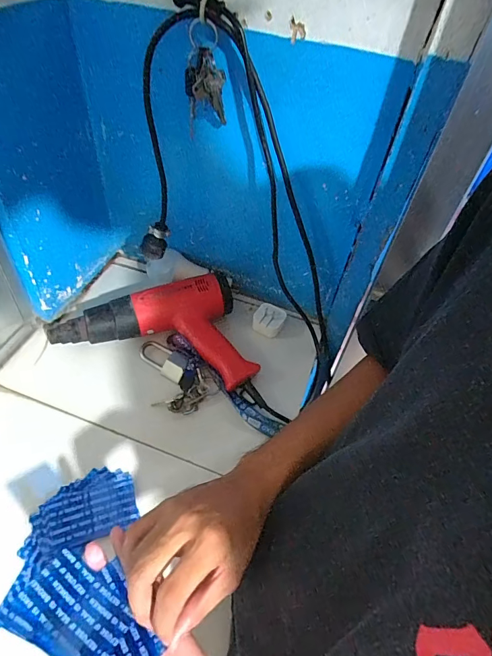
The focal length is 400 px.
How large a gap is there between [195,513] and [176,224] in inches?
18.30

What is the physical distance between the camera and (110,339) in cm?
58.9

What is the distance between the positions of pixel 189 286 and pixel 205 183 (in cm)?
14.9

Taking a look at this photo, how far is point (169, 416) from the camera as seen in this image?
1.779 feet

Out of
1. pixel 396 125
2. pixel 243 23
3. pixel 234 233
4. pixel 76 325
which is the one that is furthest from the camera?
pixel 234 233

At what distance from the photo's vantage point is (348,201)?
507 millimetres

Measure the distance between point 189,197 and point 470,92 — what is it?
377 mm

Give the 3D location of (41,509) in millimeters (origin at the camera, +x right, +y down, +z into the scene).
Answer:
(-229, 203, 450)

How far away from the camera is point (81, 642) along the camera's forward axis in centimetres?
29.2

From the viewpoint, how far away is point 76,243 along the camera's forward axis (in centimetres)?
64.6

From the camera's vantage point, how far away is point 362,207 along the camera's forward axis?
0.502 meters

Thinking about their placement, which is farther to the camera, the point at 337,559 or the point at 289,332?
the point at 289,332

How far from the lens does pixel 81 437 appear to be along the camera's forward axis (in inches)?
20.12

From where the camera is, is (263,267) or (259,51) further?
(263,267)

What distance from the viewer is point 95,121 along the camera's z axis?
1.745 ft

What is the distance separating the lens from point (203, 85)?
42.2 cm

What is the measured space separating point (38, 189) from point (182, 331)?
0.295m

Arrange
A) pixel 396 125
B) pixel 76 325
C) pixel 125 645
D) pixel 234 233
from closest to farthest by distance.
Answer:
pixel 125 645 < pixel 396 125 < pixel 76 325 < pixel 234 233

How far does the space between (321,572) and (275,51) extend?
1.526 feet

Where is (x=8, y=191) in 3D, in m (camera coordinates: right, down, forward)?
(-0.323, -0.186, 0.534)

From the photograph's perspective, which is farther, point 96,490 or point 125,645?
point 96,490

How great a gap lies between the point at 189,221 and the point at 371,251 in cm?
28.4

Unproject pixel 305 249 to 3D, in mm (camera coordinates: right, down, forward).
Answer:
(91, -121, 613)
